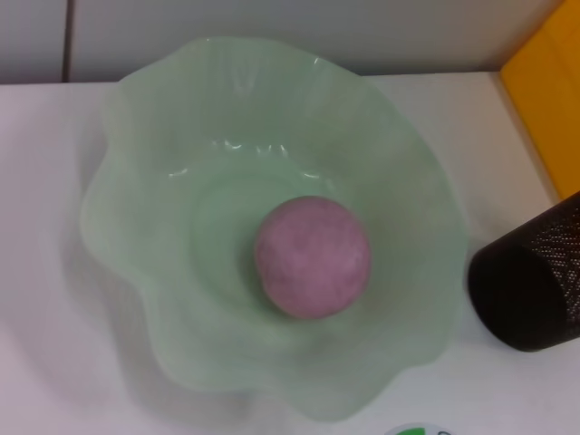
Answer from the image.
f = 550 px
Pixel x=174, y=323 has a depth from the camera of 0.263 m.
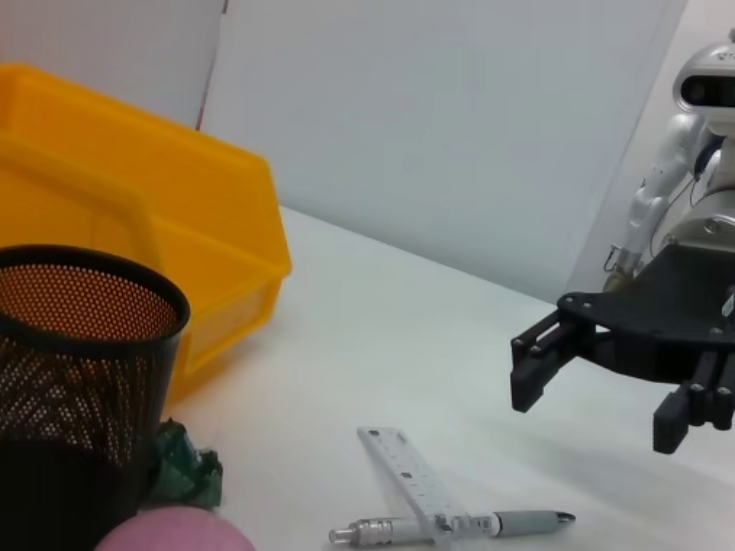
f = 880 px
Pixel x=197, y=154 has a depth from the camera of 0.535 m.
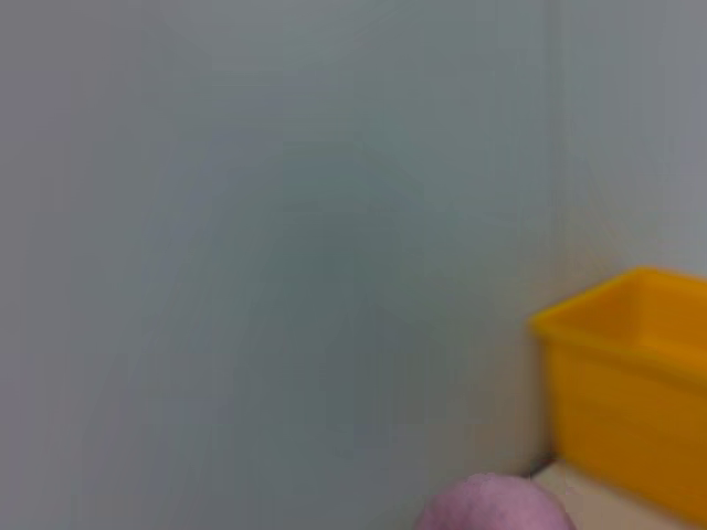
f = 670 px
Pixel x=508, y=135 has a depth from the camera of 0.472 m.
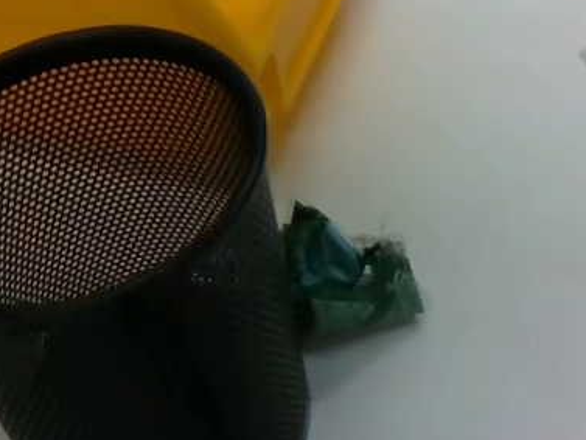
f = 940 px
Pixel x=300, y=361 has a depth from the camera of 0.248 m.
